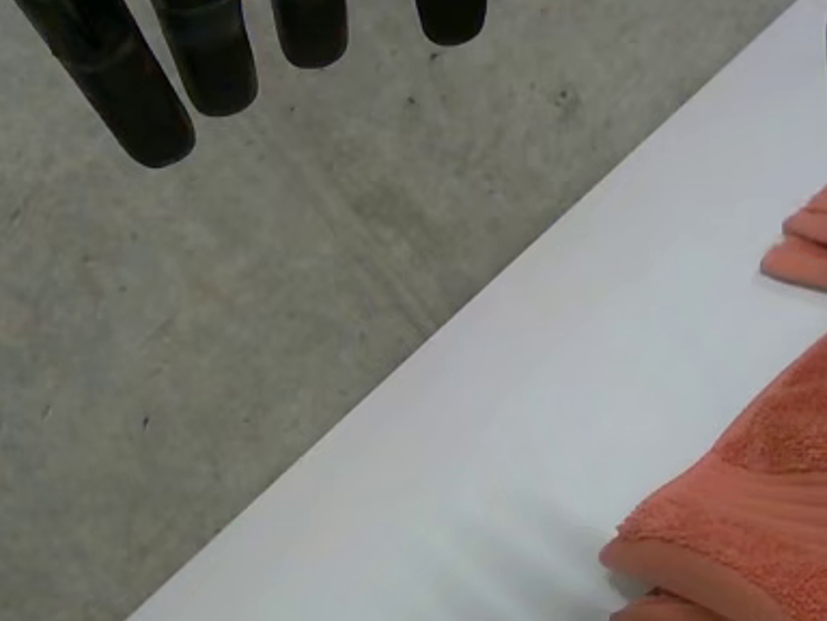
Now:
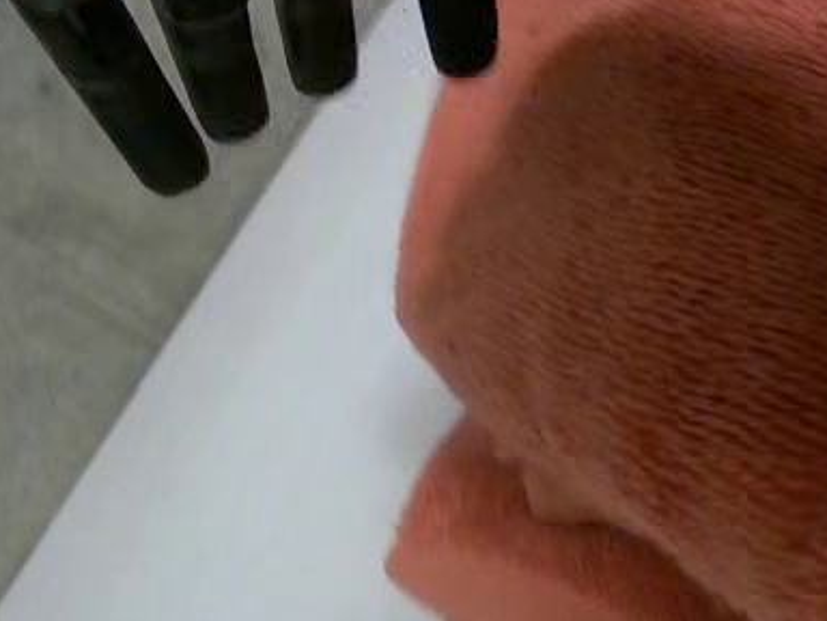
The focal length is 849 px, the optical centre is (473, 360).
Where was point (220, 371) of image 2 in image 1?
[506, 360]
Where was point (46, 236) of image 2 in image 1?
[374, 220]
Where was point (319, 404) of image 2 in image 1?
[625, 394]
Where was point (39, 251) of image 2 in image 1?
[366, 231]
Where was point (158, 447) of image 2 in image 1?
[434, 408]
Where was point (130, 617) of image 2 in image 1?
[417, 524]
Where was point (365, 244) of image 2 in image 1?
[668, 286]
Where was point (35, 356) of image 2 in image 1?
[337, 313]
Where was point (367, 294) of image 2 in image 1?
[673, 322]
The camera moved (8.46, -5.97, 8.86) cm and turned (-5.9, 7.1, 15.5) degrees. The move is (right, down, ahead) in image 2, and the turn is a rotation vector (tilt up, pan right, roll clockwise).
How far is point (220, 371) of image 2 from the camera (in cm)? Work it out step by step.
Same point in image 1: (506, 360)
Lens distortion: small
With the camera's turn undone = (506, 360) rotated by (5.9, -7.1, -15.5) degrees = (389, 278)
Shift in x = 389 - 220 = 169 px
Pixels from centre = 389 - 473 = -84 px
Depth = (focal length · move right - pixels from centre · move ahead) / shift = (849 · 8.46 - (-84) · 8.86) / 169 = (7182.54 - (-744.24)) / 169 = 7926.78 / 169 = 46.9 cm
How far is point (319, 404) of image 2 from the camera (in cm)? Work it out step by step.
Same point in image 1: (625, 394)
Lens distortion: small
With the camera's turn undone = (625, 394) rotated by (5.9, -7.1, -15.5) degrees = (512, 280)
Shift in x = 512 - 319 = 193 px
Pixels from centre = 512 - 473 = 39 px
Depth = (focal length · move right - pixels from centre · move ahead) / shift = (849 · 8.46 - 39 · 8.86) / 193 = (7182.54 - 345.54) / 193 = 6837 / 193 = 35.4 cm
